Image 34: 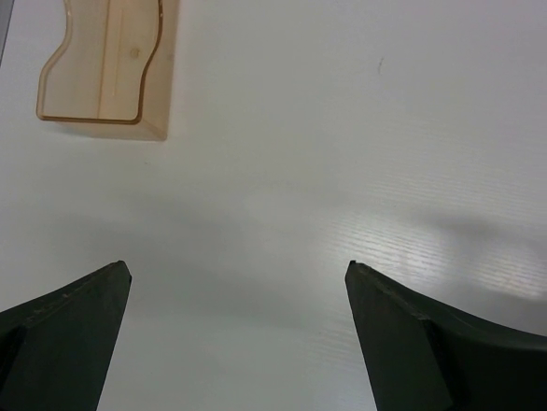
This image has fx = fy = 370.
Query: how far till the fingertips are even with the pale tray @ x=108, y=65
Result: 0.233 meters.
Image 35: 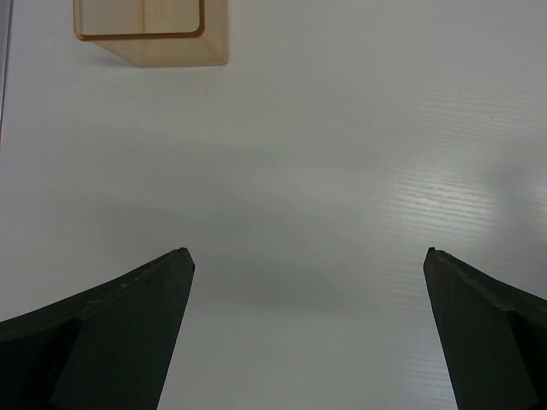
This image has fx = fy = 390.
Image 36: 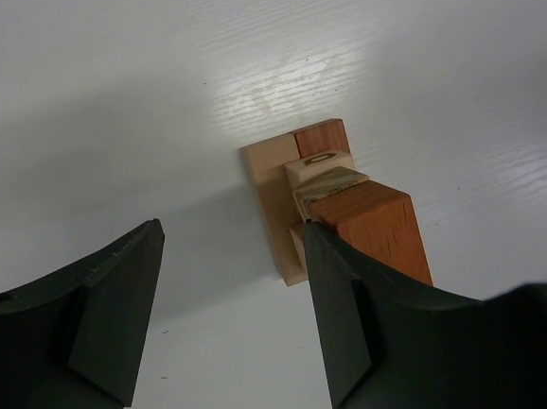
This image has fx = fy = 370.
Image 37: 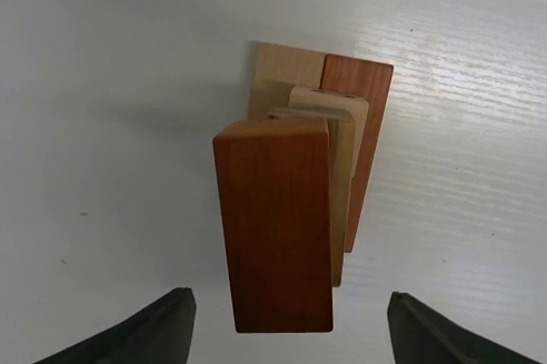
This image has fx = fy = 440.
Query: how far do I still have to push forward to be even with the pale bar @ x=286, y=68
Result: 0.097 meters along the approach axis.
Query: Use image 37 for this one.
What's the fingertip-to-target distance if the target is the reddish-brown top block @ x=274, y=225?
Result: Looks like 0.040 meters.
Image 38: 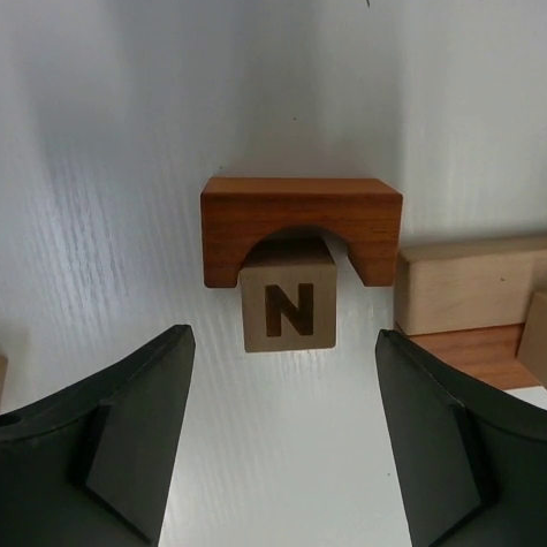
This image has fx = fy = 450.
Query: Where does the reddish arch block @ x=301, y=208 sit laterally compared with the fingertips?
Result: From here, 0.006 meters to the right.
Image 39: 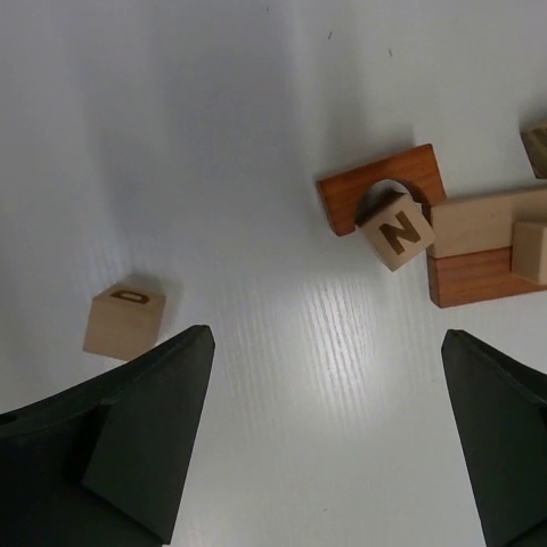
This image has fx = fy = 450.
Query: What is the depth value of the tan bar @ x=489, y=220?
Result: Approximately 0.249 meters.
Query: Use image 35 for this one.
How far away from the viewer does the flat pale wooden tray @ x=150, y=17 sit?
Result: The depth is 0.293 meters.
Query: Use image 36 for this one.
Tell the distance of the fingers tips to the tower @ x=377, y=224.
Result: 0.056 meters from the fingertips.
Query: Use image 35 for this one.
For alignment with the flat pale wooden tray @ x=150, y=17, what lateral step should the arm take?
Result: Just about 0.122 meters to the left.
